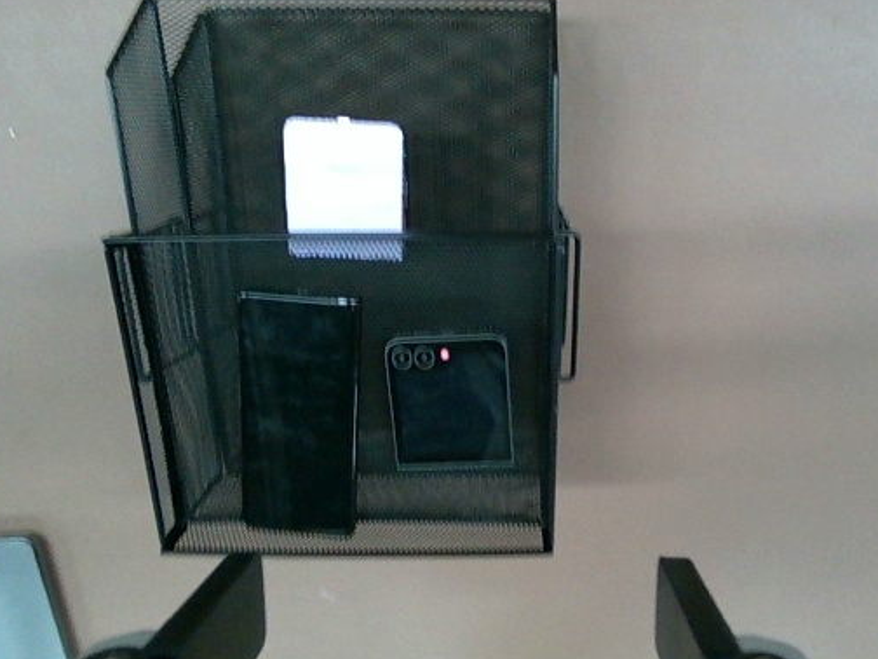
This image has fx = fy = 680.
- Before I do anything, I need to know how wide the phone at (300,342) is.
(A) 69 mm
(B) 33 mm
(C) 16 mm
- (A) 69 mm
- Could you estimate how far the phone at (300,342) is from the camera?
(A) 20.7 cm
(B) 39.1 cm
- (B) 39.1 cm
